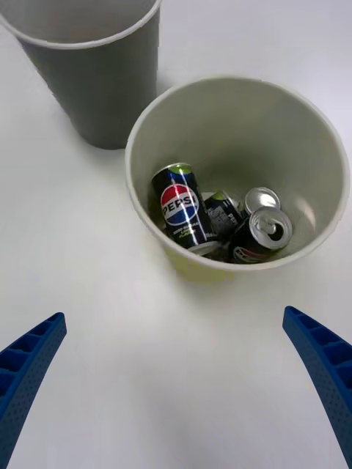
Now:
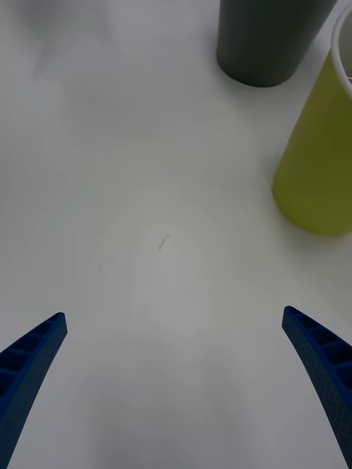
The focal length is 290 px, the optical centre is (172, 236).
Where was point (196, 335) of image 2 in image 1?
[133, 424]
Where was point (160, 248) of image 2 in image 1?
[76, 353]
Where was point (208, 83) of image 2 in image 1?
[76, 163]
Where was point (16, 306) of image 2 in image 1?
out of view
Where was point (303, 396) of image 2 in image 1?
[244, 441]
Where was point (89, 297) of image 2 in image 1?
[22, 431]
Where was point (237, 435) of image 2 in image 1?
out of view
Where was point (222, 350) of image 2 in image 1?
[161, 429]
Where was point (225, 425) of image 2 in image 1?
out of view
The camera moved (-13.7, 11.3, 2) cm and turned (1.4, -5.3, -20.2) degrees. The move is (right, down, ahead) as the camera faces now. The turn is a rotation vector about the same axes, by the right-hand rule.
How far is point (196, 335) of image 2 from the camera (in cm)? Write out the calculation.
Same point in image 1: (133, 424)
Lens distortion: too large to triangulate
Depth by eye ≈ 37.5 cm
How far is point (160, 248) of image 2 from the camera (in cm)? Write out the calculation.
Same point in image 1: (76, 353)
Lens distortion: small
Corrected for the turn = (76, 353) rotated by (-1.4, 5.3, 20.2) degrees = (69, 322)
Disparity in x = 69 - 160 = -91 px
Pixels from centre = 69 - 172 = -103 px
Depth = (focal length × move right - pixels from centre × move ahead) / disparity = (290 × (-13.7) - (-103) × 2) / (-91) = (-3973 - (-206)) / (-91) = -3767 / (-91) = 41.4 cm
